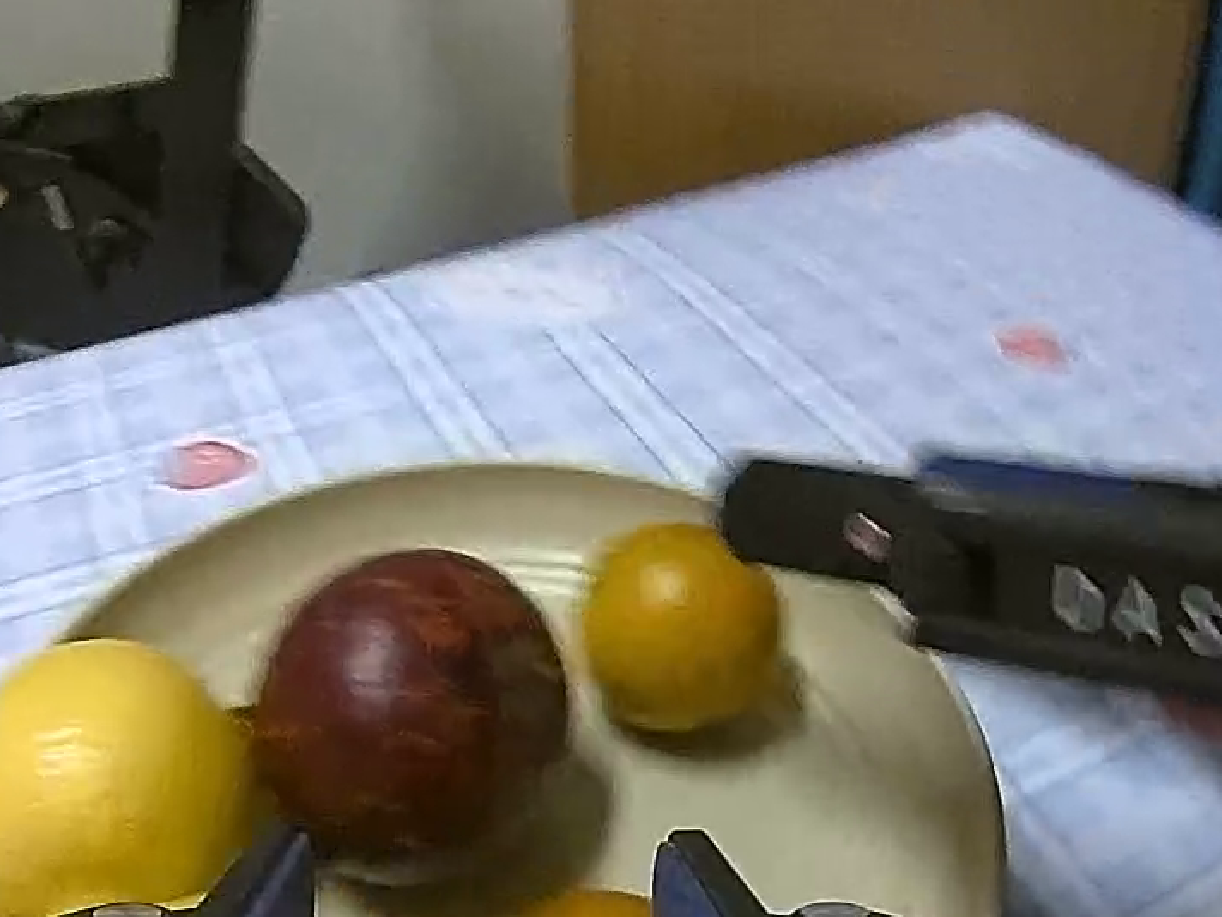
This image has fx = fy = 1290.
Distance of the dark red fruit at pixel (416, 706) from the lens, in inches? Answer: I'd estimate 8 in.
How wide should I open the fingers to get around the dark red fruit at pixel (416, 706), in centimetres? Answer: Just about 5 cm.
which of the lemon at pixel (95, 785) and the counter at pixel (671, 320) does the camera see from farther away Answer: The more distant is the counter.
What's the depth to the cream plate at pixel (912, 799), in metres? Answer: I'd estimate 0.23 m.
